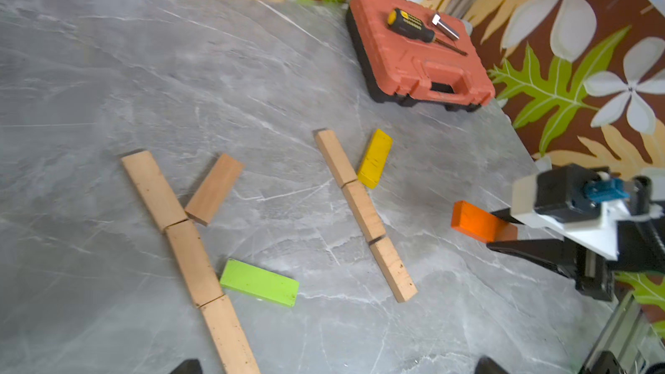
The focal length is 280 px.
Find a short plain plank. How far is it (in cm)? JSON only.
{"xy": [214, 189], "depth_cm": 29.1}
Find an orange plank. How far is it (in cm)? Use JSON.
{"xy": [479, 227], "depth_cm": 30.5}
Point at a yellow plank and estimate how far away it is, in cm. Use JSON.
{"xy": [375, 157], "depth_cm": 40.6}
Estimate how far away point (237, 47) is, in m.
0.386
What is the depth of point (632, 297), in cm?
59.9
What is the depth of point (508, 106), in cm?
70.6
